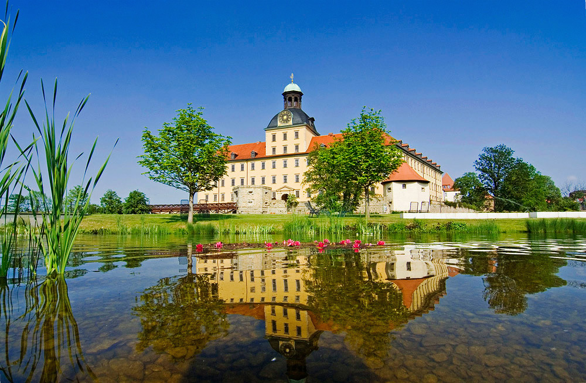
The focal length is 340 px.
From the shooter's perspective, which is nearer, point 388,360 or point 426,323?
point 388,360

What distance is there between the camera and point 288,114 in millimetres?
59938

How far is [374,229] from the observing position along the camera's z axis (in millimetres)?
18156

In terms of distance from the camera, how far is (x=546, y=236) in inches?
602

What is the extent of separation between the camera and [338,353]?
2137 millimetres

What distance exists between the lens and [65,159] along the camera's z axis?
4059 millimetres

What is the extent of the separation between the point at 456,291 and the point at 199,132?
3183 cm

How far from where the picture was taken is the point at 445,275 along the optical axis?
14.9ft

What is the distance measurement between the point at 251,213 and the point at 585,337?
4371 cm

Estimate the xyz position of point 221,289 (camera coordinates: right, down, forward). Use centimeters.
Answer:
(-81, 110, 383)

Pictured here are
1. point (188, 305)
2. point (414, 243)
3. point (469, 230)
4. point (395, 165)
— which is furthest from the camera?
point (395, 165)

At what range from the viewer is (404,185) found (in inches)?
1875

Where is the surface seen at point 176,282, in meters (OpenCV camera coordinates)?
(-1.46, 1.14, 4.24)

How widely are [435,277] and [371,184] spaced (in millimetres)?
29803

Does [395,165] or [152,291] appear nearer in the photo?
[152,291]

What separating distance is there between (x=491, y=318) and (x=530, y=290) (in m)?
1.37

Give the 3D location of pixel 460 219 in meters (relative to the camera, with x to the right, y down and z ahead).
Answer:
(12.58, 2.11, 25.50)

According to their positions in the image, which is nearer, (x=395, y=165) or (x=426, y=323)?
(x=426, y=323)

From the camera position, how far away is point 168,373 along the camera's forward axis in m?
1.89

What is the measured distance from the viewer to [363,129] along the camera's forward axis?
34.3 metres

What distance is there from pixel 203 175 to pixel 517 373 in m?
32.4

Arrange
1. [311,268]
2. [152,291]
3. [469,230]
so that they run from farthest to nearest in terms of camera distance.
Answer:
[469,230]
[311,268]
[152,291]

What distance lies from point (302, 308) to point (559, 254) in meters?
6.99
